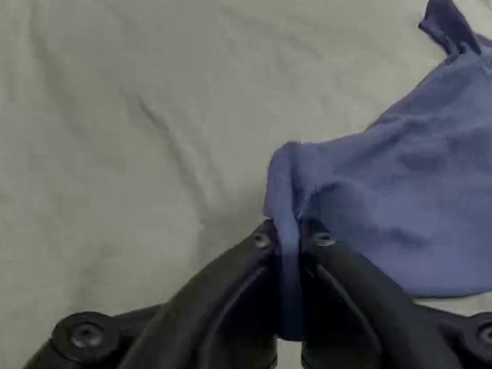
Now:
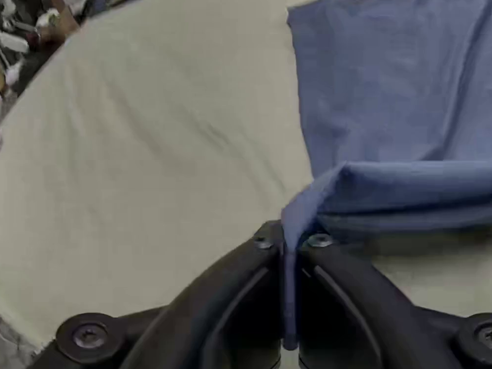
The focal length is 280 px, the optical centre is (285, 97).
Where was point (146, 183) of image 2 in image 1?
[49, 158]
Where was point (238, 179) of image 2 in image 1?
[171, 183]
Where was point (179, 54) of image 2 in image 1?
[121, 6]
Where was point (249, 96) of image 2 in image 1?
[197, 80]
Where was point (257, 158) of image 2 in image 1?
[198, 162]
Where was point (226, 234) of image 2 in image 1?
[149, 253]
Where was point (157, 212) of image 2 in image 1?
[59, 203]
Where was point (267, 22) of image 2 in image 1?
[230, 3]
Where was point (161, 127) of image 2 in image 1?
[80, 88]
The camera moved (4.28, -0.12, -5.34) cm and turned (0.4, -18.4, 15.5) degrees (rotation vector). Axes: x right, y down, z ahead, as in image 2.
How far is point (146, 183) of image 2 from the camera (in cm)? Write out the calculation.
Match in image 1: (49, 158)
Lens distortion: too large to triangulate
Depth: about 27.3 cm
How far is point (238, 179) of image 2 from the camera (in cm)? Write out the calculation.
Match in image 1: (171, 183)
Lens distortion: too large to triangulate
Depth: about 25.3 cm
